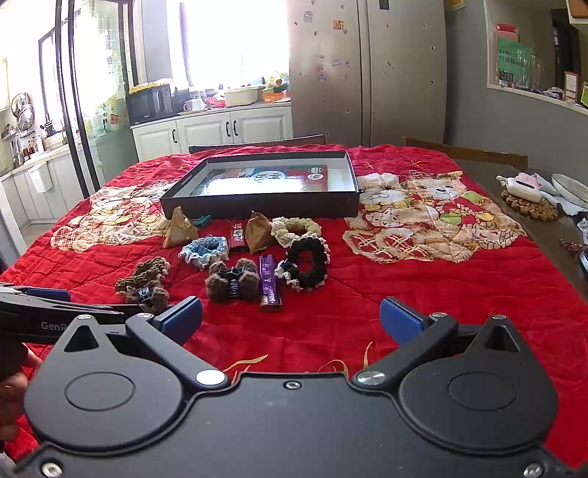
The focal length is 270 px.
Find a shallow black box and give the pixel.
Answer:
(258, 207)

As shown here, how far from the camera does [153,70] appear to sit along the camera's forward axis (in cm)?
196.2

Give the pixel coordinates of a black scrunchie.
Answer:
(307, 263)

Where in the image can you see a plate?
(573, 189)

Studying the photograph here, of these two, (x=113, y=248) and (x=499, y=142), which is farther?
(x=499, y=142)

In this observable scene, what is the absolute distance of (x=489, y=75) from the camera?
2.929ft

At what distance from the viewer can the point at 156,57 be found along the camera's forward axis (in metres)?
1.898

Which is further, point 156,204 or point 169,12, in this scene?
point 169,12

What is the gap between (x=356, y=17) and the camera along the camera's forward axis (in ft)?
3.613

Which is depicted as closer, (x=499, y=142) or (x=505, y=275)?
(x=505, y=275)

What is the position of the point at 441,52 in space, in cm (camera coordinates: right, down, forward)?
(84.9, -102.1, 113.2)

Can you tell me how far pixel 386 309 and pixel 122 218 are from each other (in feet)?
1.670

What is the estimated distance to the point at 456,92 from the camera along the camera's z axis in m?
1.238

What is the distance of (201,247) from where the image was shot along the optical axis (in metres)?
0.343

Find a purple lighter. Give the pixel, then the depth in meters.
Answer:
[270,283], 0.278 meters

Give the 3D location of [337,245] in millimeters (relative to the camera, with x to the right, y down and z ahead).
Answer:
(57, 18, 342)

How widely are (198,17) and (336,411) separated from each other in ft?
8.958

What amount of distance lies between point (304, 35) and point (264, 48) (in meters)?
0.915

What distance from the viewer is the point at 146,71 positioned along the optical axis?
196.3 centimetres

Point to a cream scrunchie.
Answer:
(296, 228)

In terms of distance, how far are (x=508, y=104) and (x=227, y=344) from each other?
133.1 cm

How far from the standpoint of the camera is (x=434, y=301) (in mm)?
246

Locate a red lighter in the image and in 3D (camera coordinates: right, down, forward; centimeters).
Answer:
(238, 235), at (-7.2, 0.5, 36.1)
